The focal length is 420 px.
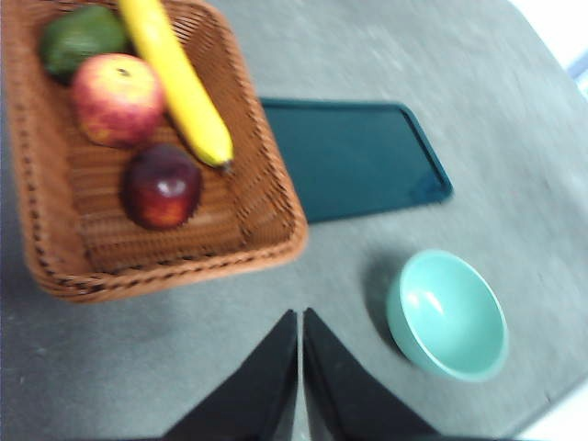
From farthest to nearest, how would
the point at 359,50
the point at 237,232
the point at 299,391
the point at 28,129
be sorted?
the point at 359,50 > the point at 237,232 > the point at 299,391 > the point at 28,129

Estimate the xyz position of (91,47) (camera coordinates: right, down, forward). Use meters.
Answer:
(-0.174, -0.145, 0.349)

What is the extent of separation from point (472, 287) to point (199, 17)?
15.55 inches

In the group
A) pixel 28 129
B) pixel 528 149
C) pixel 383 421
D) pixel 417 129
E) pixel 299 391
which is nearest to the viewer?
pixel 383 421

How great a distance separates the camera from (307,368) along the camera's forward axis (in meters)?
0.109

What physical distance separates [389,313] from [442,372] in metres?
0.066

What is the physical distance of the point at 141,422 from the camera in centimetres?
29.1

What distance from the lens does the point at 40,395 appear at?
0.274 meters

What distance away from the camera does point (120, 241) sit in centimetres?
33.5

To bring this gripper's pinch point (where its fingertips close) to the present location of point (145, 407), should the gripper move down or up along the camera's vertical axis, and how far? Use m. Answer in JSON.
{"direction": "down", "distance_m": 0.102}

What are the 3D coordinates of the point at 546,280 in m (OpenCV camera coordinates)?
(0.326, 0.079, 0.559)

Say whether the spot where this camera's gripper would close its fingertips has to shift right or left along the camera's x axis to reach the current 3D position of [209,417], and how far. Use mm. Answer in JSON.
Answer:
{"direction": "left", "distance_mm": 17}

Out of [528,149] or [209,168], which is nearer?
[209,168]

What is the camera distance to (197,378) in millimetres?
319

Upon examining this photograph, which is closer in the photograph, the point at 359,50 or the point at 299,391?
the point at 299,391

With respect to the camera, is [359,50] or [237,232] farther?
[359,50]

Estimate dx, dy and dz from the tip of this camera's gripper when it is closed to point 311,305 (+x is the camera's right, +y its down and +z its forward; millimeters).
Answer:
(9, 50, 268)

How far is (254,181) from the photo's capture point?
0.378 metres

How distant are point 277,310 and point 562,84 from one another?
35.09 inches

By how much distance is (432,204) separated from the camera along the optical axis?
53.4cm

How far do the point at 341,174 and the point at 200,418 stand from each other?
427 mm

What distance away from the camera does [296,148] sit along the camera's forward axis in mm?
473

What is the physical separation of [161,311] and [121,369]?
1.95 inches

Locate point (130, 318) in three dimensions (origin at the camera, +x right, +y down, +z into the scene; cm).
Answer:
(-13.0, 7.4, 32.0)

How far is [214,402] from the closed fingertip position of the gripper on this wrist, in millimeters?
50

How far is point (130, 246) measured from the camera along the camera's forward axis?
337mm

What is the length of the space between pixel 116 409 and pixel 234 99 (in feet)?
0.921
